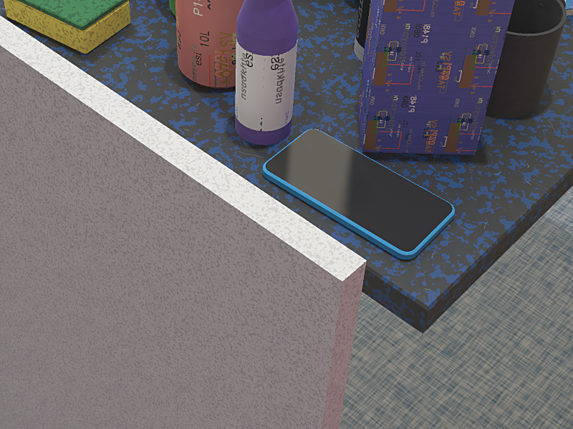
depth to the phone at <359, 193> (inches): 29.0
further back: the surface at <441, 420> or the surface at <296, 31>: surface at <441, 420>
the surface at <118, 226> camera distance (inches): 25.0
